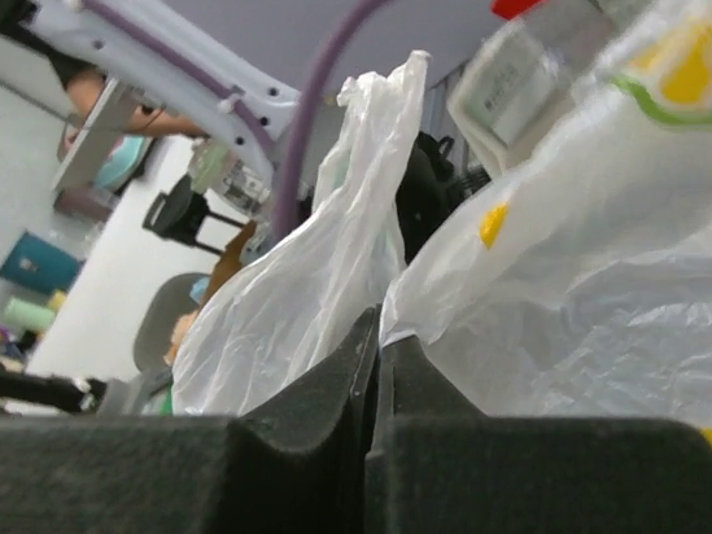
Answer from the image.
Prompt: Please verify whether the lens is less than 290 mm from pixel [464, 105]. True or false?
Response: True

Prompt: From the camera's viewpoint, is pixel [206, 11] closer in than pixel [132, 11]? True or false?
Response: False

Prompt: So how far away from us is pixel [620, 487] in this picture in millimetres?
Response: In camera coordinates, pixel [620, 487] has a depth of 30 mm.

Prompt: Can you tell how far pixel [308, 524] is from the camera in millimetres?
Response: Relative to the camera, pixel [308, 524] sits at a depth of 55 mm.

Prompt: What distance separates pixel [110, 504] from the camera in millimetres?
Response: The picture puts pixel [110, 504] at a depth of 32 mm.

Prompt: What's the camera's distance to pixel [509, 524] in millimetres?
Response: The z-distance from the camera to pixel [509, 524] is 29 mm.

